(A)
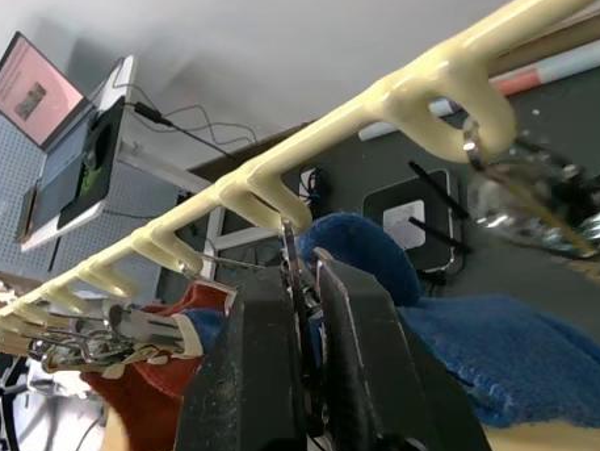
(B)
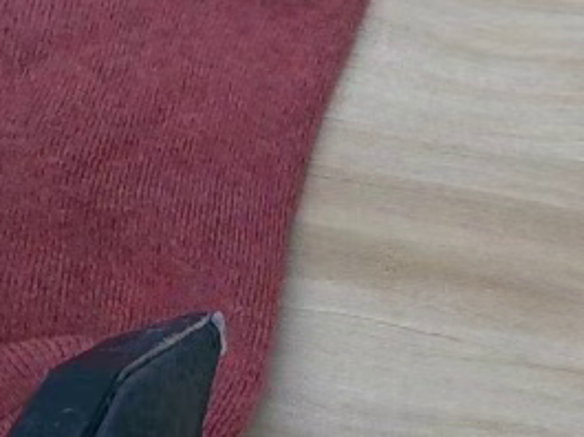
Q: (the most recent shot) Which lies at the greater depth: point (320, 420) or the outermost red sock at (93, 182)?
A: The outermost red sock at (93, 182), by depth.
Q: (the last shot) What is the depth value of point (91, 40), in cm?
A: 20.2 cm from the camera.
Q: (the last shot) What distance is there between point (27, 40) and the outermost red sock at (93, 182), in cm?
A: 4.1 cm or so.
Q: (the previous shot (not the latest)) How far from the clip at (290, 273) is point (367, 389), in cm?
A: Roughly 3.2 cm.
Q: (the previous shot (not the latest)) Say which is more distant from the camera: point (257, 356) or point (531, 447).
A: I think point (531, 447).
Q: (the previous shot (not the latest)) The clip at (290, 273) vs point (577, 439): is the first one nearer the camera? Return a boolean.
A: true
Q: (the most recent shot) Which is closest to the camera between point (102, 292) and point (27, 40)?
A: Closer: point (102, 292)
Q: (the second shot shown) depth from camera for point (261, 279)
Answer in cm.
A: Approximately 17.4 cm.
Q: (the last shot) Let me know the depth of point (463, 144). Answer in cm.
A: It's 18.7 cm away.
